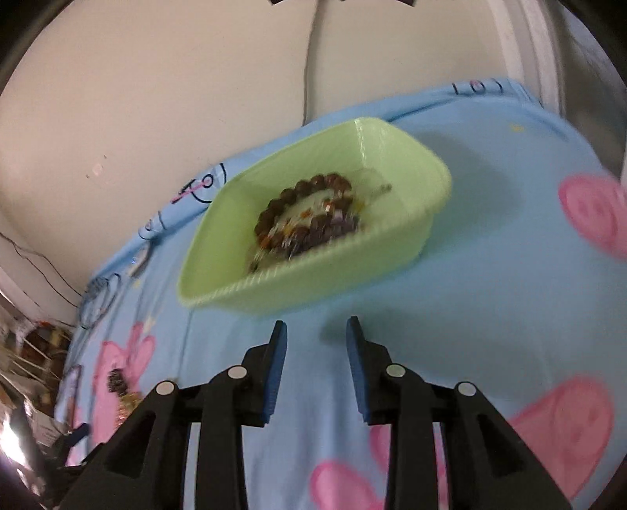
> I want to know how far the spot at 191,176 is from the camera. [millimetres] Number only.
345
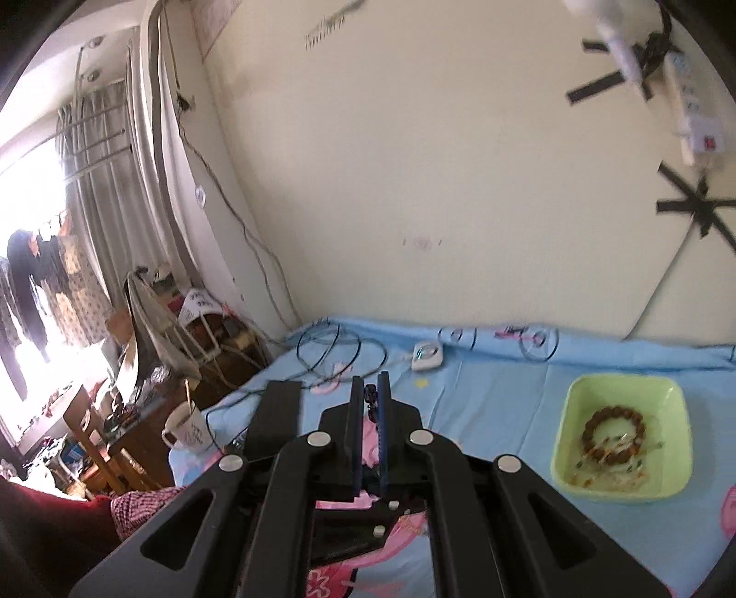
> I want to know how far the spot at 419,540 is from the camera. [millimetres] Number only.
234
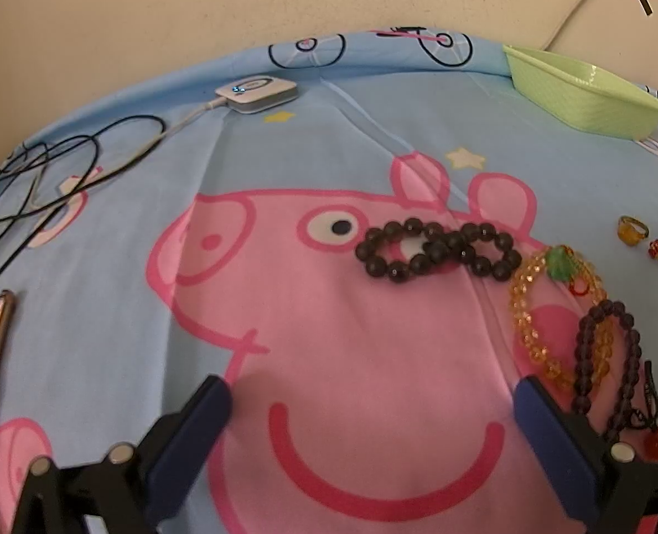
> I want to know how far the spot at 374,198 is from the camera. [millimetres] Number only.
177
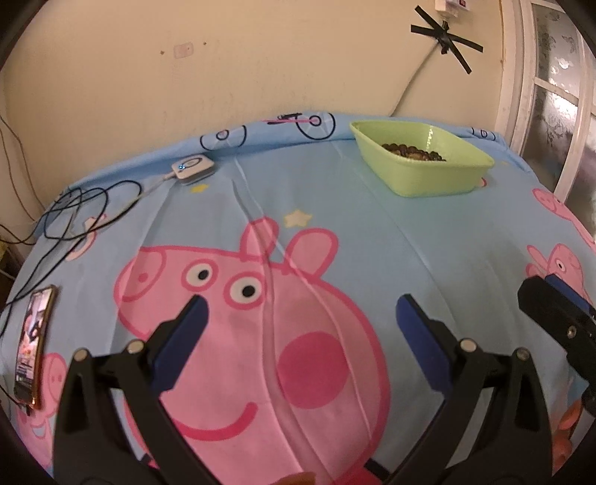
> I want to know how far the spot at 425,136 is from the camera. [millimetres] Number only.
329
